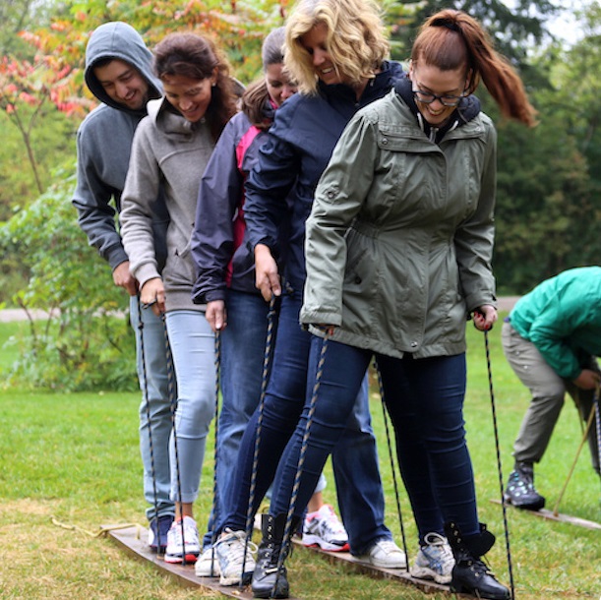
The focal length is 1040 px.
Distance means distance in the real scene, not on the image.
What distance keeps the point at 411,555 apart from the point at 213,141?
2.02 m

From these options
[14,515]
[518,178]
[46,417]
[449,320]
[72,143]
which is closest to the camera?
[449,320]

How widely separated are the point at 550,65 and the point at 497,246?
24.6 feet

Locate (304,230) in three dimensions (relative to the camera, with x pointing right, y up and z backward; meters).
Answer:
(0.01, 0.25, -3.76)

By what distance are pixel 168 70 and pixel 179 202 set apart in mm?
540

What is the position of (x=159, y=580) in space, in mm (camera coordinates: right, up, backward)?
(-541, -1080, -3984)

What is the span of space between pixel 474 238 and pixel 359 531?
51.8 inches

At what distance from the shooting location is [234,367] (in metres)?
4.08

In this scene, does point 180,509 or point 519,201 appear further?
point 519,201

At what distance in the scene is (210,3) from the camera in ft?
31.4

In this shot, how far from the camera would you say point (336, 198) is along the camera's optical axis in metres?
3.40

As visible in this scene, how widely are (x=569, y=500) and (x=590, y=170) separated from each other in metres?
26.1

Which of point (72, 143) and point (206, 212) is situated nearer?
point (206, 212)

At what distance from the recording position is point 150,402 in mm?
4445

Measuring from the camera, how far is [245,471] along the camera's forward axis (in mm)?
3885

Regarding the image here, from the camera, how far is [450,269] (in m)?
3.57

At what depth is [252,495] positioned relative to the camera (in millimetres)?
3758

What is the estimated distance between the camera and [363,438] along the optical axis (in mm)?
4250

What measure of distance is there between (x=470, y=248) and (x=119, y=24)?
1.82 m

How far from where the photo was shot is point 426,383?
355 centimetres

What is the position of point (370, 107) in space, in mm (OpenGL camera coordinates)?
(233, 642, -3457)

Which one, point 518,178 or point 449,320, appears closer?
point 449,320

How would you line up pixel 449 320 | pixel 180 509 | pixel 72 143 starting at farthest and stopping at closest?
1. pixel 72 143
2. pixel 180 509
3. pixel 449 320
